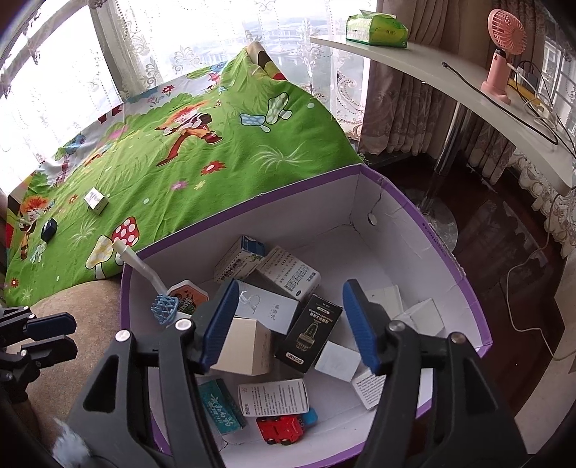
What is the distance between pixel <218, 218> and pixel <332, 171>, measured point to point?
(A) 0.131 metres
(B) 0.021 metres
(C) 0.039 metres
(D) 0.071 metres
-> (A) 0.131 metres
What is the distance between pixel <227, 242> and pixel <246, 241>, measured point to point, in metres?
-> 0.023 metres
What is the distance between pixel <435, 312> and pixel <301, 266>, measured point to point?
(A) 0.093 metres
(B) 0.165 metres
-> (B) 0.165 metres
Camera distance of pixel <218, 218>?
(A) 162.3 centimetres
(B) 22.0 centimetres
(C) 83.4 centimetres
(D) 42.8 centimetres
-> (B) 22.0 centimetres
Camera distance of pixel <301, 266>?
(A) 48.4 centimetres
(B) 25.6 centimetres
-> (B) 25.6 centimetres
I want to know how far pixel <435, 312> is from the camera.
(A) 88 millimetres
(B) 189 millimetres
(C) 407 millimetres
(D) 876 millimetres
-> (B) 189 millimetres
